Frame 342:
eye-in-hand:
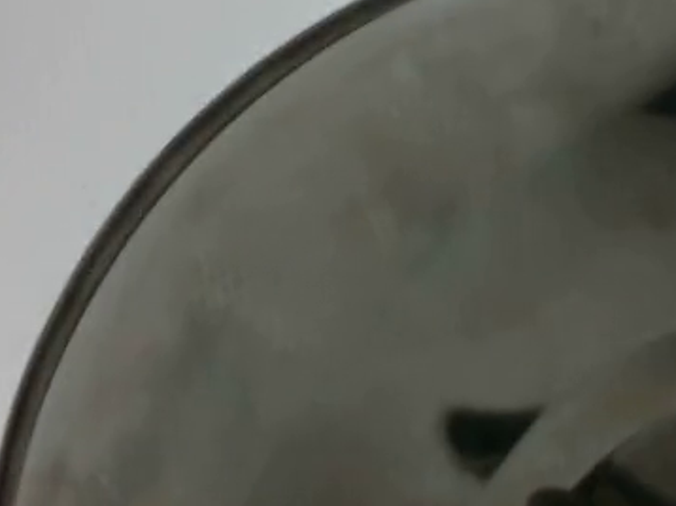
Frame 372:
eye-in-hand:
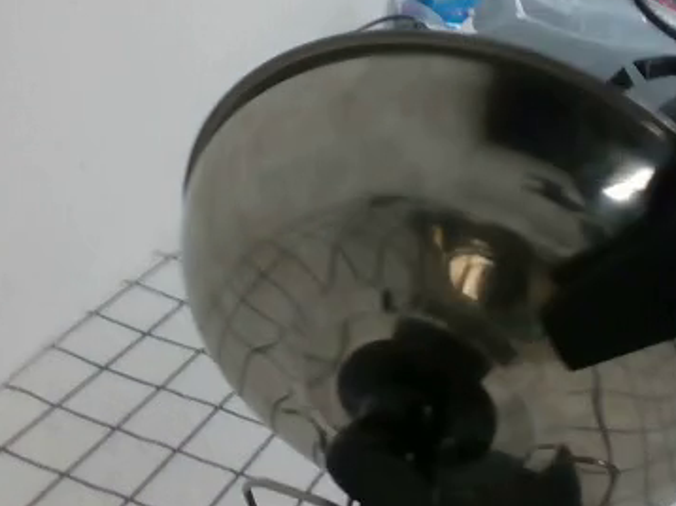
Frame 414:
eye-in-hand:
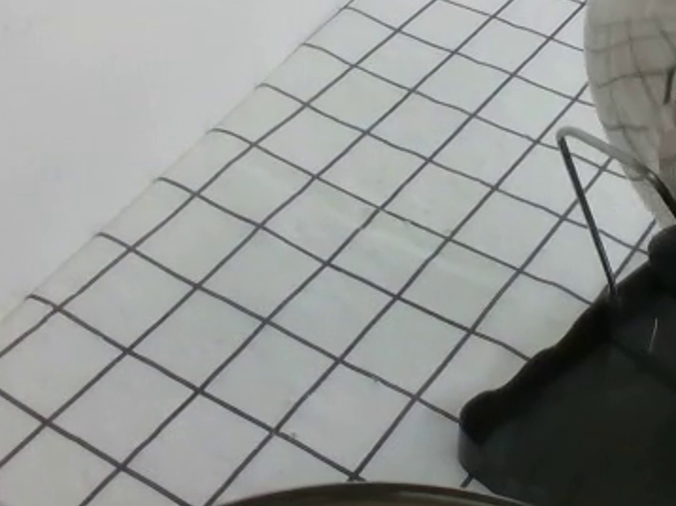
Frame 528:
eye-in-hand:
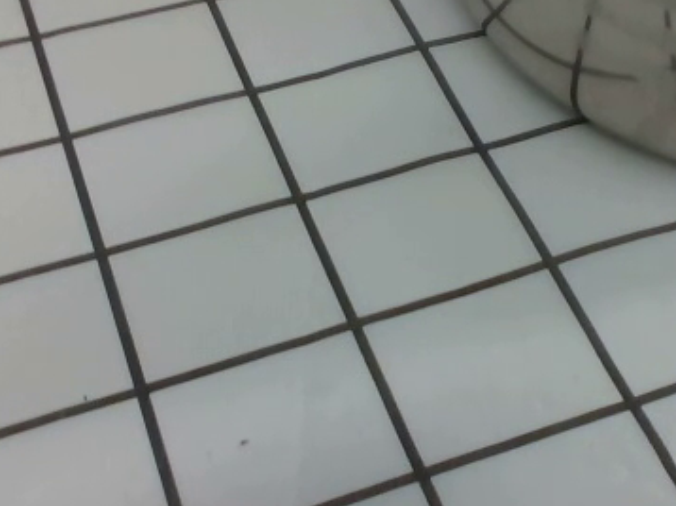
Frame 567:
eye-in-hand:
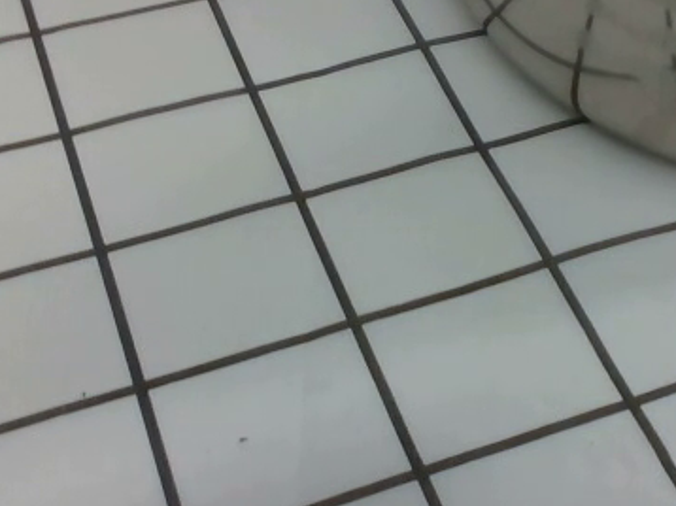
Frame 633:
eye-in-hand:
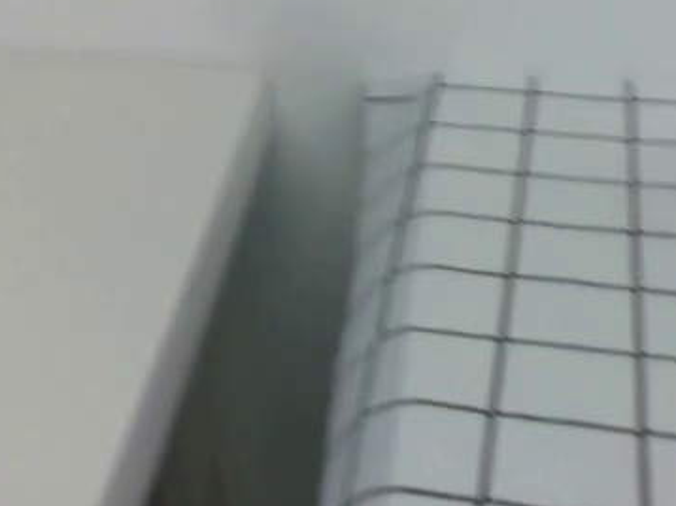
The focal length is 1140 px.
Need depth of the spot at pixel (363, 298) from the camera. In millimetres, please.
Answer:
In camera coordinates, the spot at pixel (363, 298) has a depth of 462 mm.
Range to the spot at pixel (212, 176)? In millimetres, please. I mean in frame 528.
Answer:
The depth at the spot at pixel (212, 176) is 299 mm.
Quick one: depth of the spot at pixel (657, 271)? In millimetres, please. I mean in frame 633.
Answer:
The range from the camera to the spot at pixel (657, 271) is 447 mm.
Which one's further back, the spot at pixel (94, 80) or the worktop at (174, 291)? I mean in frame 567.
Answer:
Of the spot at pixel (94, 80) and the worktop at (174, 291), the more remote from the camera is the spot at pixel (94, 80).
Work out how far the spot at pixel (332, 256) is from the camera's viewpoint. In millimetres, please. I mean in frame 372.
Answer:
Seen from the camera, the spot at pixel (332, 256) lies at a depth of 324 mm.
